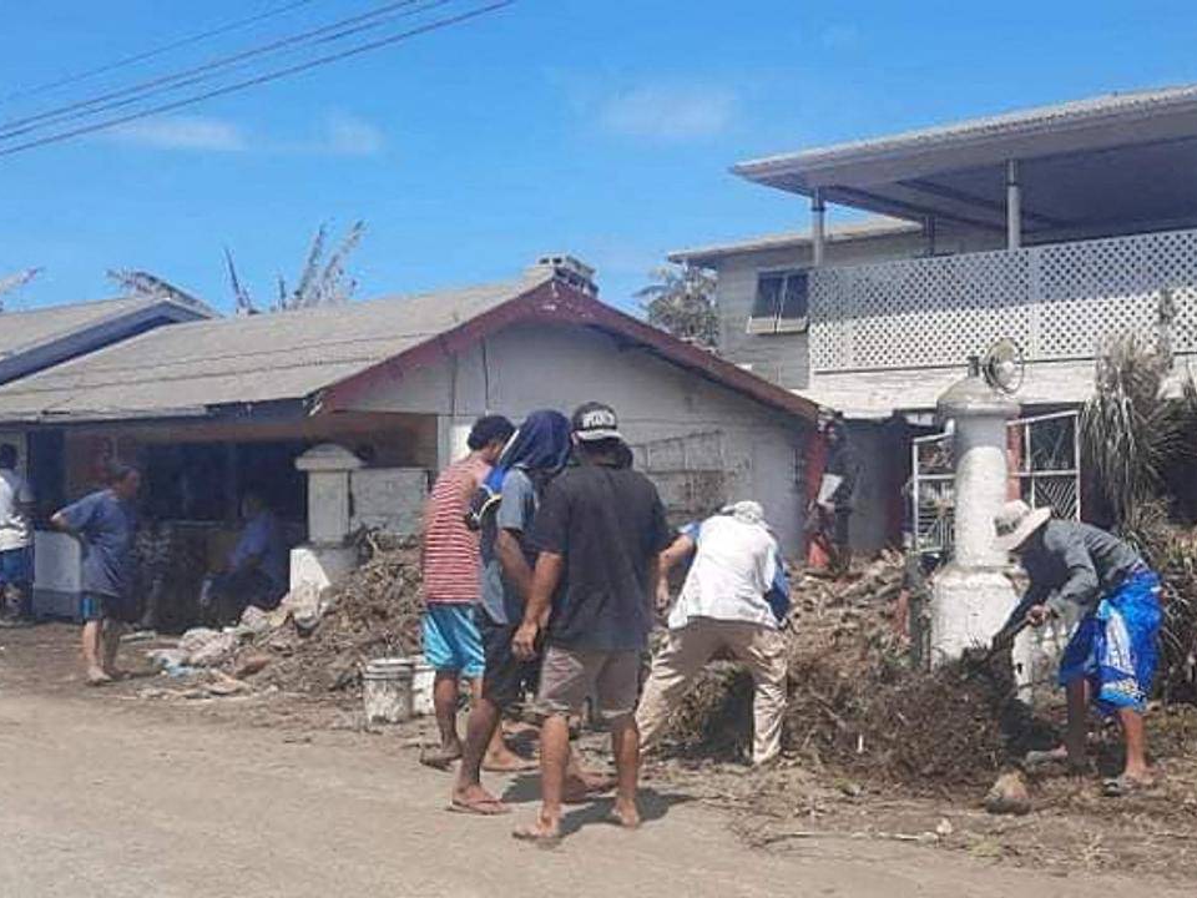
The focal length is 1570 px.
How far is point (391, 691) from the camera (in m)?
9.203
